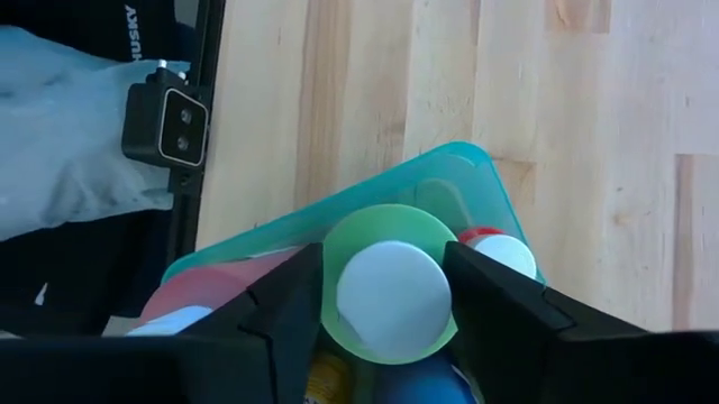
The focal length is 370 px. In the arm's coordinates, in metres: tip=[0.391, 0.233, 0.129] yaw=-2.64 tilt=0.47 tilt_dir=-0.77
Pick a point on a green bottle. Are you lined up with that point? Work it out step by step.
Green bottle: at (391, 297)
Going straight down, the gripper lands at: (393, 260)
Gap right in the picture ≈ 0.001 m
Gap up in the picture ≈ -0.009 m
Picture right, in the arm's axes = (cos(yaw), sin(yaw)) = (cos(-2.64), sin(-2.64)) = (-0.877, -0.481)
Picture up, in the arm's axes = (-sin(yaw), cos(yaw)) = (0.481, -0.877)
Move = gap right × picture right + gap up × picture up = 0.001 × (-0.877, -0.481) + (-0.009) × (0.481, -0.877) = (-0.005, 0.007) m
Target = tip + move = (0.391, 0.233) + (-0.005, 0.007) = (0.386, 0.240) m
Distance to move = √((-0.005)² + 0.007²) = 0.009 m
Lined up (within 0.02 m)? 0.009 < 0.02, so yes
